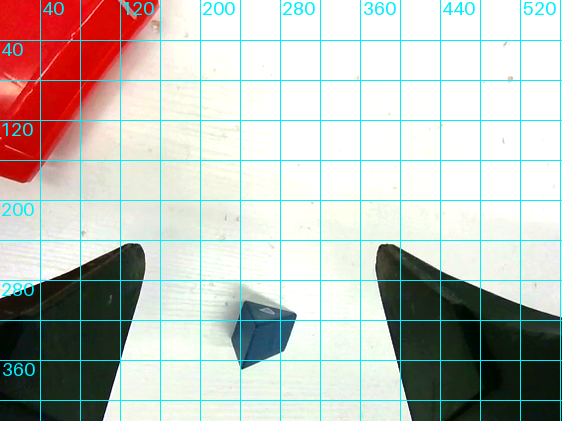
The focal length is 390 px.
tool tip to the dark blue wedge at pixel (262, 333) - 10.2 cm
